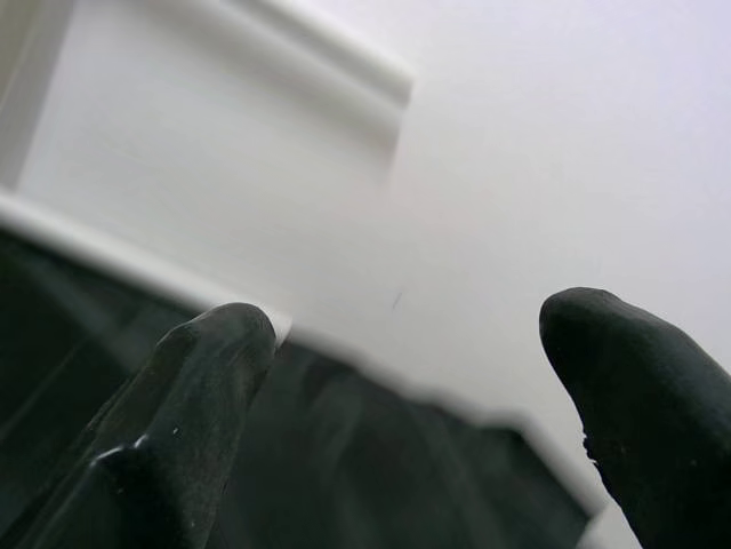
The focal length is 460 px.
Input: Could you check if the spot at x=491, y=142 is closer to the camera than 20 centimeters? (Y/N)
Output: N
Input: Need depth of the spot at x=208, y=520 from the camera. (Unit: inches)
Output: It's about 2.8 inches away.
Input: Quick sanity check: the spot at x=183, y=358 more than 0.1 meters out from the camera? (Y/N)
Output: N
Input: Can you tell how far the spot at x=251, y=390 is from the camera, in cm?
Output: 8.9 centimeters, roughly.
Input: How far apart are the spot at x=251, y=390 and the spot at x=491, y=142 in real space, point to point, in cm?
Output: Close to 49.7 centimeters.
